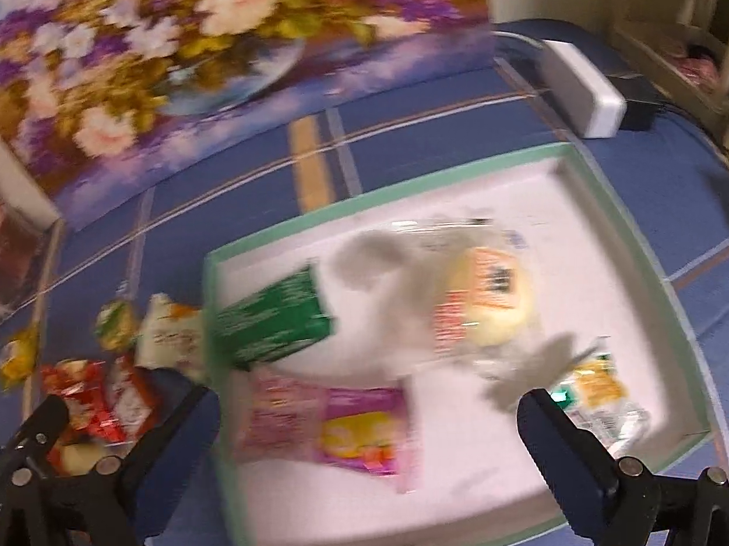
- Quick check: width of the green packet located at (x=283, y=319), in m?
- Approx. 0.046 meters.
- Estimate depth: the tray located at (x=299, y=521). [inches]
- Approx. 7.3 inches.
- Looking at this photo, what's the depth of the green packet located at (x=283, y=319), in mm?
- Approx. 220 millimeters.
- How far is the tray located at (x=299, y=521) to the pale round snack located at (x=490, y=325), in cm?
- Approx. 16.6 centimeters.
